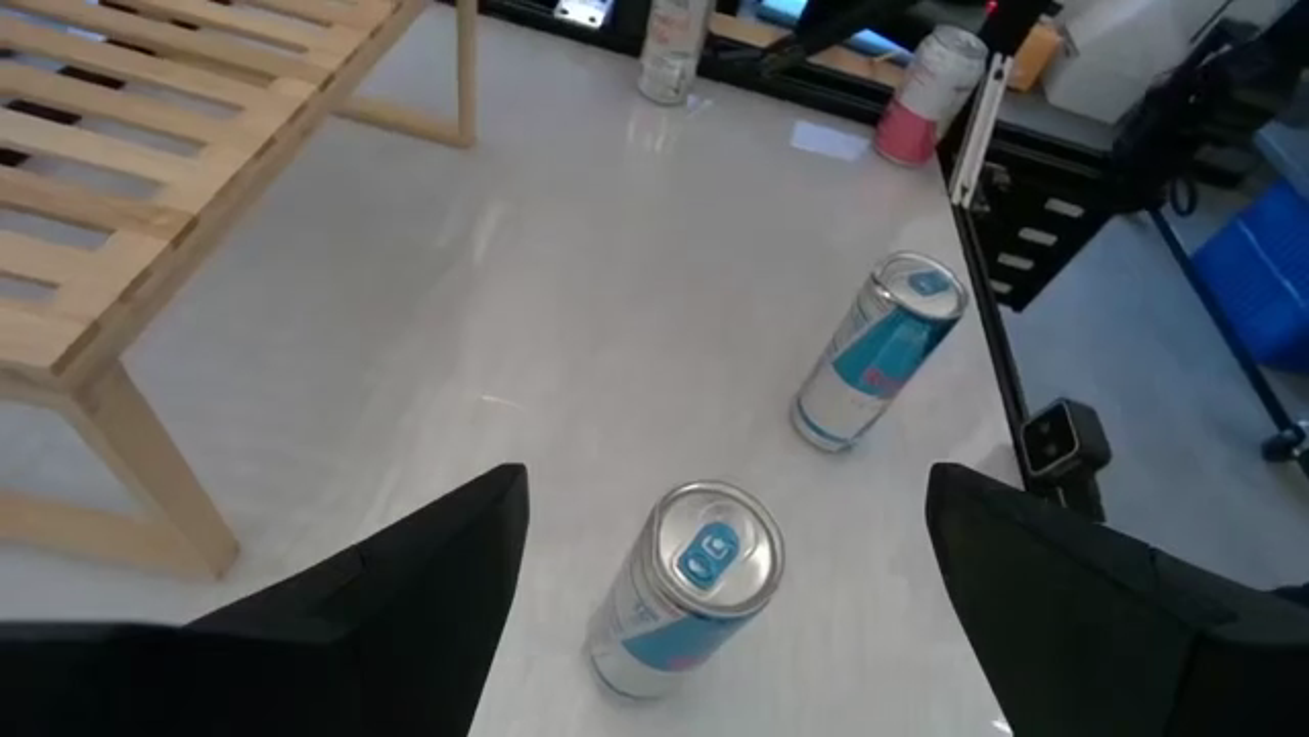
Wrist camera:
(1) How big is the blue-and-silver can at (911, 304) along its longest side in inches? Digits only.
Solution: 5.4
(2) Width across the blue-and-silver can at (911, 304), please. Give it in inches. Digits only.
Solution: 1.9
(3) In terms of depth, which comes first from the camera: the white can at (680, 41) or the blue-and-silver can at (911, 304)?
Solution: blue-and-silver can
